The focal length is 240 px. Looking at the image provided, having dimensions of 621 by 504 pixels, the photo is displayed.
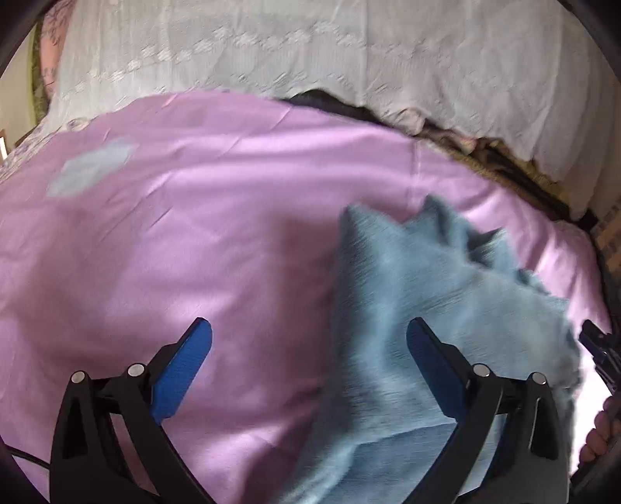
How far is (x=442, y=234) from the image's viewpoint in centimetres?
20.3

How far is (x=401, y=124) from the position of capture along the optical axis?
46.7 cm

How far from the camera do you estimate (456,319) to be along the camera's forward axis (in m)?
0.142

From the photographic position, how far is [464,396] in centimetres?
5.6

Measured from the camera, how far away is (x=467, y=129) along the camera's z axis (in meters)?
0.411

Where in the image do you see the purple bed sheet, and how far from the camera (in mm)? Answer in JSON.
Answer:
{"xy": [193, 240], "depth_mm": 171}

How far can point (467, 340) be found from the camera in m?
0.133

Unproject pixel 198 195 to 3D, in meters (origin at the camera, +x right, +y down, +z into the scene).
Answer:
(-0.104, -0.056, 0.204)

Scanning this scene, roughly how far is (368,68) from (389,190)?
1.128 feet

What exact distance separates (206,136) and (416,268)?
0.981ft

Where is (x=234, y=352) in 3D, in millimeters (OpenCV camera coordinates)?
(-46, 60, 133)

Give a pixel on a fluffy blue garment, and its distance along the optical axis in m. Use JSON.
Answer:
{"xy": [438, 310], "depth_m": 0.143}

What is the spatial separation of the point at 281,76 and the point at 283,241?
0.465 meters

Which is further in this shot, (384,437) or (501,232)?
(501,232)

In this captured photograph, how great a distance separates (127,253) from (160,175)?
105 millimetres

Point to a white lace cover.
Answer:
[310, 58]

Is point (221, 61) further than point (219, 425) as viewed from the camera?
Yes

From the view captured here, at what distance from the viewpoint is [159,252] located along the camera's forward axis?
0.510ft

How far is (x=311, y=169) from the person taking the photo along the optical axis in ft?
0.935

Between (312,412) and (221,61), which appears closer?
(312,412)
